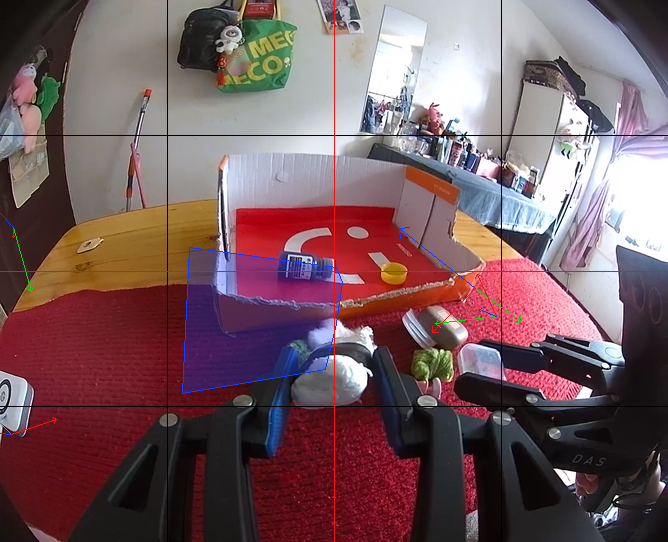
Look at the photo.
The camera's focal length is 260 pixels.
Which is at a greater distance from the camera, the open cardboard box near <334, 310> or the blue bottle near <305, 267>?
the blue bottle
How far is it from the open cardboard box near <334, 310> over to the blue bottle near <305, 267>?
7.2 cm
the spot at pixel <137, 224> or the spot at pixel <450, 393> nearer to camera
the spot at pixel <450, 393>
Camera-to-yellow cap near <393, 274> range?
30.2 cm
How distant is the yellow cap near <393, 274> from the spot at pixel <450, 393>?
15.8 cm
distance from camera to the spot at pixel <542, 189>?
118.9 cm
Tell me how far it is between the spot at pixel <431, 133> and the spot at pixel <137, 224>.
153.0 cm
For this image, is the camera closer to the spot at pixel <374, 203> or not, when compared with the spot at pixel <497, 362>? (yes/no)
no
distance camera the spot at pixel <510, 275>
37.4 cm
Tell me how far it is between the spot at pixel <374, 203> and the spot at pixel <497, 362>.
32.2 cm
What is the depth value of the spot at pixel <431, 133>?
124.1 cm
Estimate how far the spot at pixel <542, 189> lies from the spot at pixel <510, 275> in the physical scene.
149.9 cm
